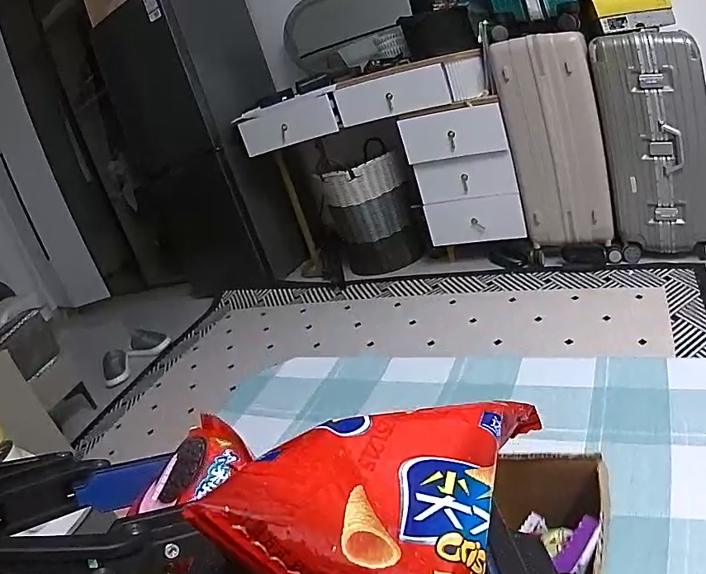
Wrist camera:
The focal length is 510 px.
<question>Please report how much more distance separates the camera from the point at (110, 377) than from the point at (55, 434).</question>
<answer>0.76 metres</answer>
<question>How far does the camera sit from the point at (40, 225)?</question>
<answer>3.10 metres</answer>
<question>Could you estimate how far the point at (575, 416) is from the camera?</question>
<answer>0.44 metres</answer>
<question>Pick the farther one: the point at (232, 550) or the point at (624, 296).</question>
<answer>The point at (624, 296)</answer>
